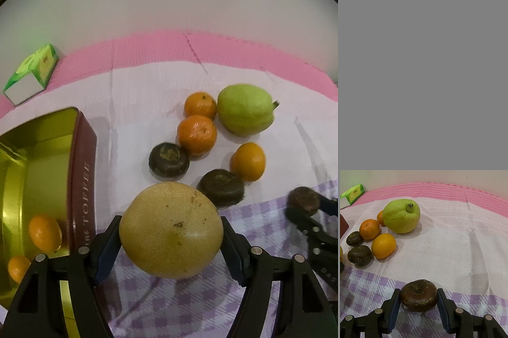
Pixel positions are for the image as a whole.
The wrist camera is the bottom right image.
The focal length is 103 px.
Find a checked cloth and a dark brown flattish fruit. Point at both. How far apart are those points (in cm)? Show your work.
Checked cloth: at (469, 252), depth ≈ 14.5 cm
Dark brown flattish fruit: at (419, 295), depth ≈ 9.8 cm
Offset in the image plane ≈ 9.3 cm
Depth offset = 14.5 - 9.8 = 4.7 cm
Straight-line distance = sqrt(offset in the image plane^2 + depth offset^2) = sqrt(9.3^2 + 4.7^2) = 10.4 cm
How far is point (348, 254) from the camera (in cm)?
13.5
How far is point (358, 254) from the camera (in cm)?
13.4
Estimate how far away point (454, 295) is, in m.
0.119
